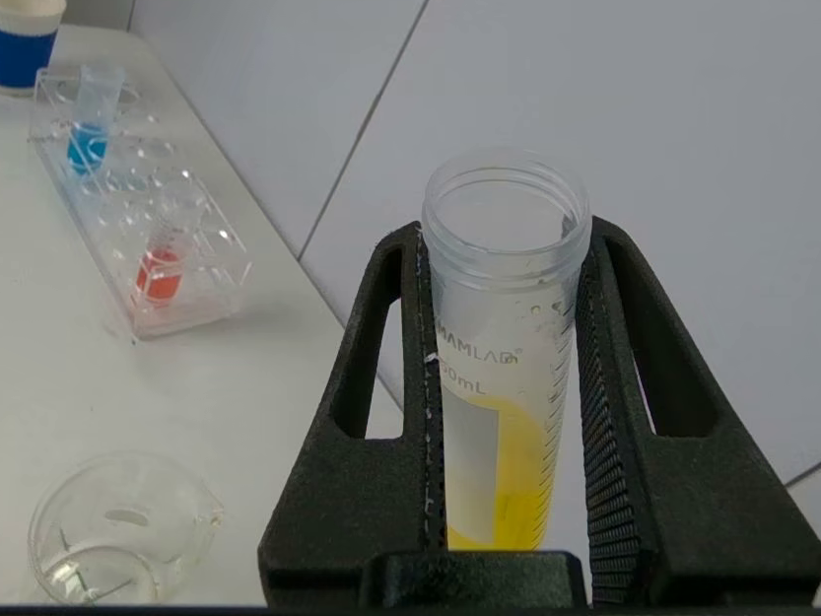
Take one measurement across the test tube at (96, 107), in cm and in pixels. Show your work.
Actual span ≈ 9.6 cm
Opposite edges: (85, 175), (104, 64)
Span in the image = √((104 − 85)² + (175 − 64)²) = 113 px
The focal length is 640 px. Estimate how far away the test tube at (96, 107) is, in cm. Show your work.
Distance = focal length × actual span / span in the image = 640 × 9.6 / 113 = 54.4 cm
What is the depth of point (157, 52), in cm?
75.1
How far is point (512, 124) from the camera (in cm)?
44.7
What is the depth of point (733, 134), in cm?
35.4
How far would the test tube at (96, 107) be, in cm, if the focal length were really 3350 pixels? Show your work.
Distance = focal length × actual span / span in the image = 3350 × 9.6 / 113 = 284.6 cm
